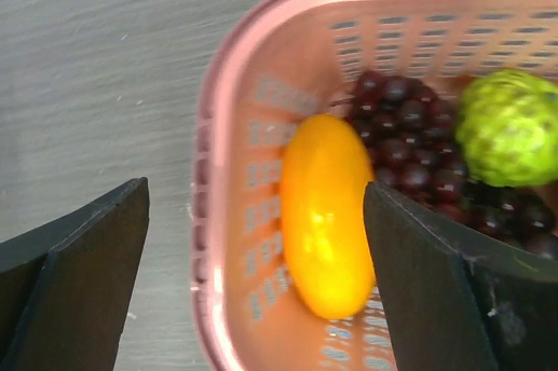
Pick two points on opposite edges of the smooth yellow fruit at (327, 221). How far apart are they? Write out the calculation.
Physical size ≈ 11.8 cm
Opposite edges: (326, 115), (328, 318)
Apparent size = √((328 − 326)² + (318 − 115)²) = 203 px
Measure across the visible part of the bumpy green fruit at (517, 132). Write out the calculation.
Physical size ≈ 7.0 cm
Opposite edges: (504, 186), (532, 76)
Apparent size = √((532 − 504)² + (186 − 76)²) = 114 px
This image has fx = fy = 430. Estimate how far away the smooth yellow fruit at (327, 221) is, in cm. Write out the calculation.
Distance = focal length × physical size / apparent size = 430 × 11.8 / 203 = 25.0 cm
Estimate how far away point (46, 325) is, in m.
0.079
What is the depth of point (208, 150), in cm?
18.6
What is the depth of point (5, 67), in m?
0.430
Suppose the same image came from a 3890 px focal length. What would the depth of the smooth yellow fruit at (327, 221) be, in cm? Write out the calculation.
Distance = focal length × physical size / apparent size = 3890 × 11.8 / 203 = 226.1 cm
